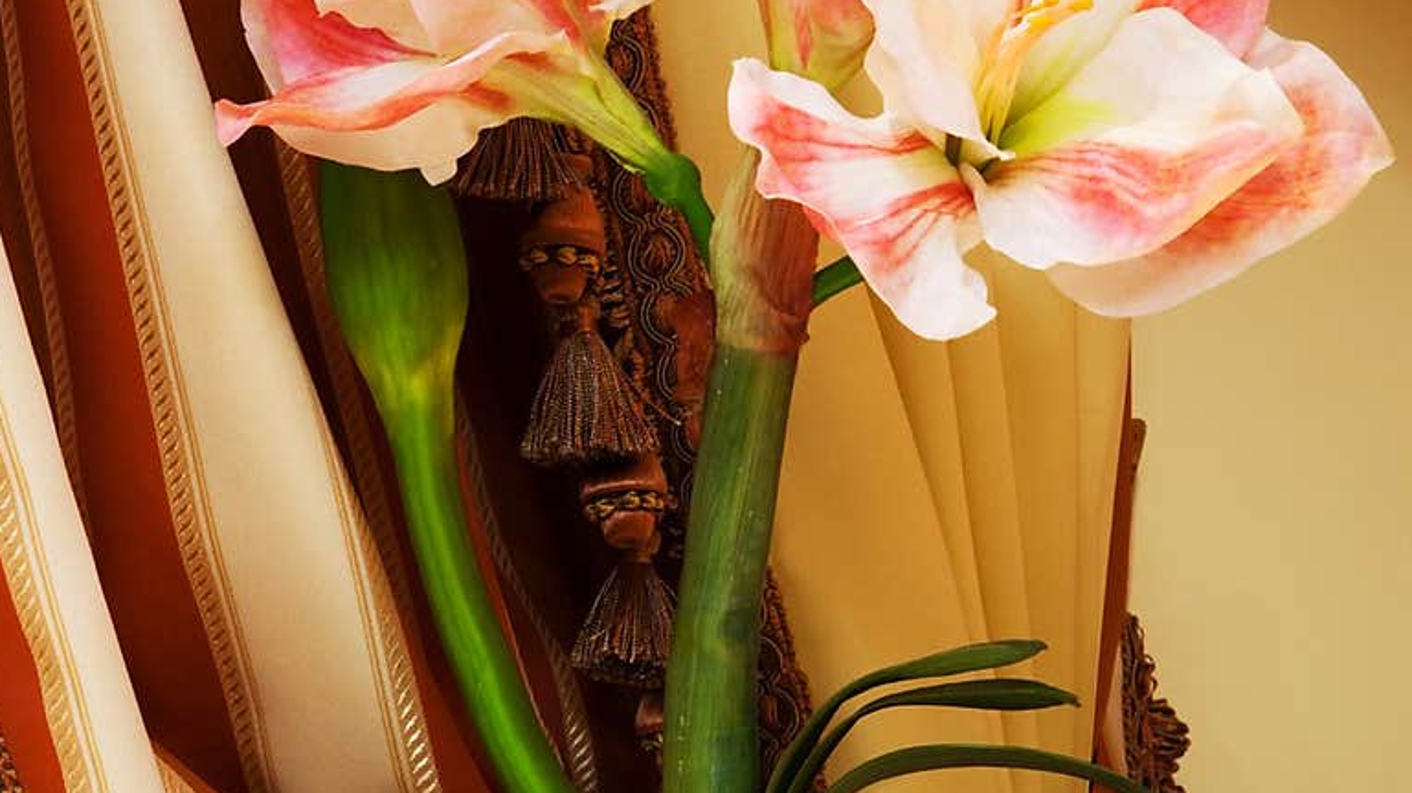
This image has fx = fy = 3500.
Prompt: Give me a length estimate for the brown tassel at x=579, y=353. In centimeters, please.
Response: ~9.5 cm

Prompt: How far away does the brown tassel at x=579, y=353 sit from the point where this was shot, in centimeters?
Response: ~107.1 cm

